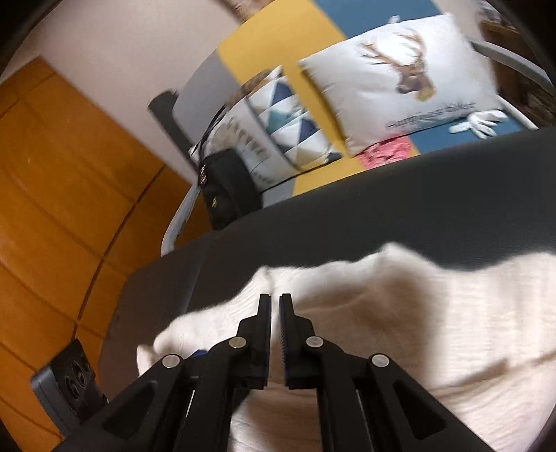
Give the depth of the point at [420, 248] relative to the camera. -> 11.9 cm from the camera.
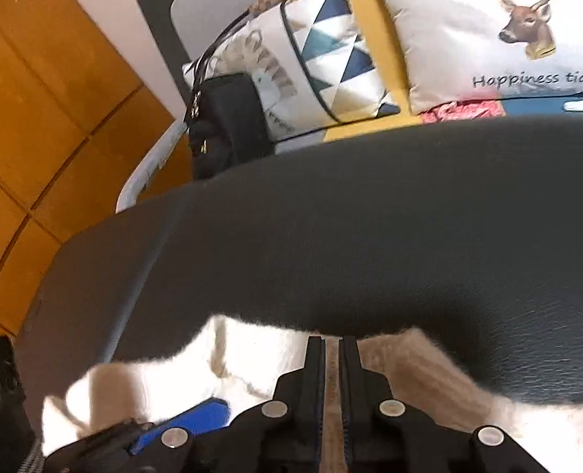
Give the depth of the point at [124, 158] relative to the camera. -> 118.8 cm from the camera.
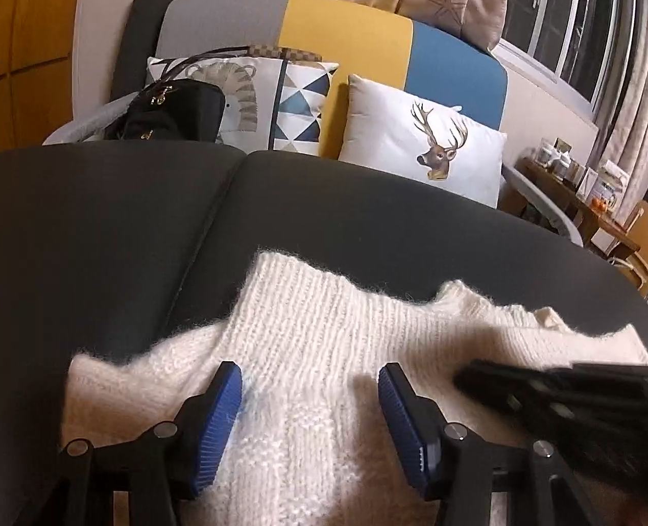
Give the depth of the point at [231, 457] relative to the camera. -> 8.9 cm from the camera.
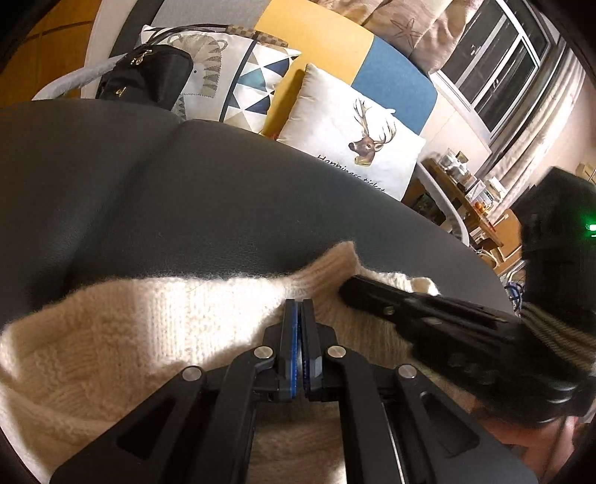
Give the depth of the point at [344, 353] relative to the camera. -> 7.7 cm from the camera.
